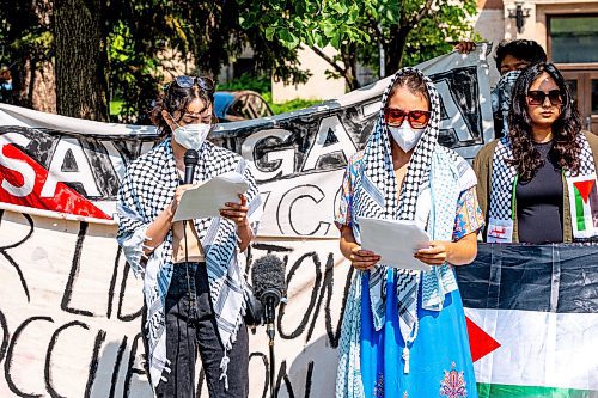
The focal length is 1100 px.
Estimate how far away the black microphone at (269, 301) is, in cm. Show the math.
Edge pixels: (267, 253), (272, 338)
Actual size across the view ≈ 38.3 cm
Size in pixels = √((272 − 267)² + (338 − 253)²) = 85 px
Distance = focal length × actual size / size in pixels = 1100 × 38.3 / 85 = 495.6 cm
